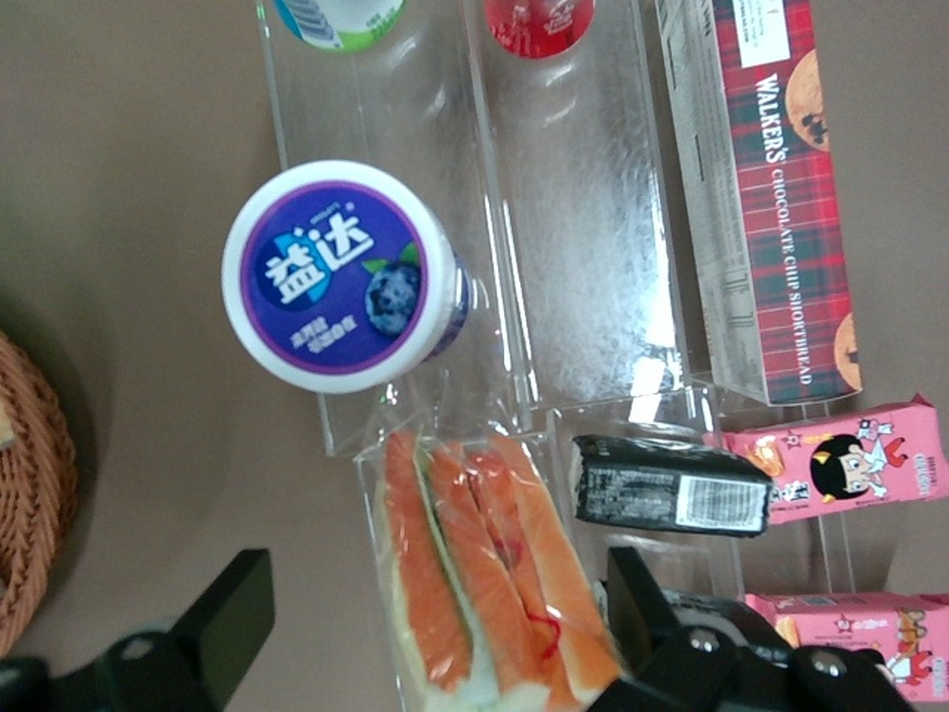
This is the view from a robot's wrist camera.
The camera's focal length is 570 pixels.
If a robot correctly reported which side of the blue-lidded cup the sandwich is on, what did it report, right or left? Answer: right
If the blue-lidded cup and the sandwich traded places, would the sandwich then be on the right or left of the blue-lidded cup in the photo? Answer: left
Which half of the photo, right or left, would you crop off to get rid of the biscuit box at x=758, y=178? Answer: right
